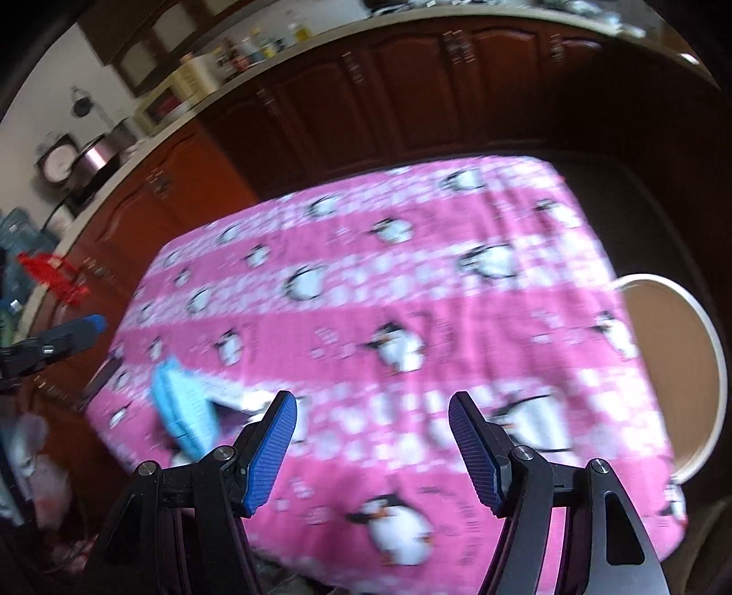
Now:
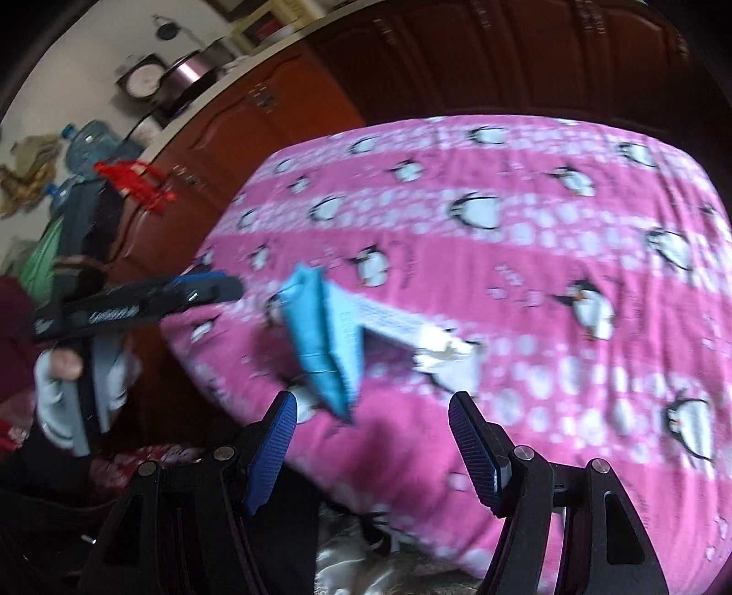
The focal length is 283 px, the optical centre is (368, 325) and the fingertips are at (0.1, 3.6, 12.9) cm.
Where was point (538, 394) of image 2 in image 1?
[352, 430]
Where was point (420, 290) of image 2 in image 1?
[262, 362]
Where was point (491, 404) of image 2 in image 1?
[315, 445]
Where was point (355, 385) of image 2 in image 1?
[208, 442]
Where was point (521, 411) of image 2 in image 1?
[339, 446]
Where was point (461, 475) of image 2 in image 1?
[283, 500]
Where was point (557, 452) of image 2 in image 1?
[371, 476]
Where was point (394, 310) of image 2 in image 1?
[234, 383]
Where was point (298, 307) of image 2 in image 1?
[158, 390]
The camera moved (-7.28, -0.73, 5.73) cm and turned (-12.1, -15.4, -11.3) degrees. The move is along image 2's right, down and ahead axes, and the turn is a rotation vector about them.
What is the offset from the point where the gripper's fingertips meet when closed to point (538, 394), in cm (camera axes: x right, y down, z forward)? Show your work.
Match in image 1: (352, 430)
Lens distortion: too large to triangulate
Depth: about 14.9 cm
Right of the camera: about 10.5 cm
Down from the camera: about 4.3 cm
Offset = (right, down, depth) - fingertips = (10.5, 4.3, 14.9) - (0.1, 3.6, 12.9) = (10.4, 0.7, 2.0) cm
Between the fingers? no
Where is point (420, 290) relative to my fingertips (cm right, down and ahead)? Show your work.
Match in image 1: (262, 362)
Lens distortion: too large to triangulate
Depth: about 22.7 cm
Right of the camera = (x - centre x) * depth / focal length = (420 - 368) * 22.7 / 283 = 4.2 cm
Down from the camera = (y - centre y) * depth / focal length = (290 - 325) * 22.7 / 283 = -2.8 cm
Offset = (right, down, depth) - fingertips = (4.2, -2.8, 22.7) - (0.1, 3.6, 12.9) = (4.1, -6.4, 9.8) cm
Between the fingers? no
